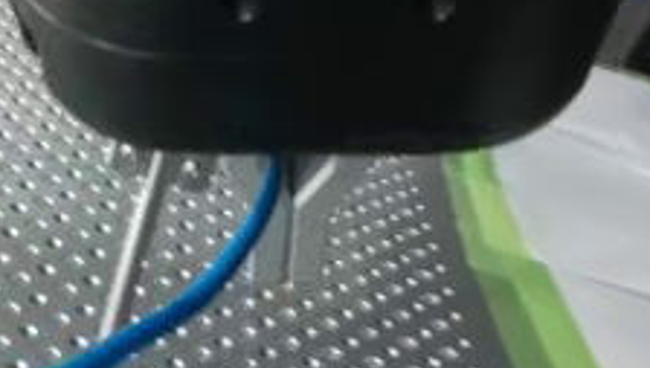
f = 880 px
distance camera pixel [18, 311]
Tell me briefly.
=> 0.343 metres.
In this picture, how far from the camera is pixel [1, 140]? Tell me briefly.
=> Roughly 0.439 metres from the viewpoint.
How far into the scene is pixel [323, 340], counting from the camera? Tell me briefly.
=> Pixel [323, 340] sits about 0.397 metres away.
Find the distance between pixel [18, 311] and pixel [523, 311]. Tell me briefly.
=> Looks like 0.265 metres.
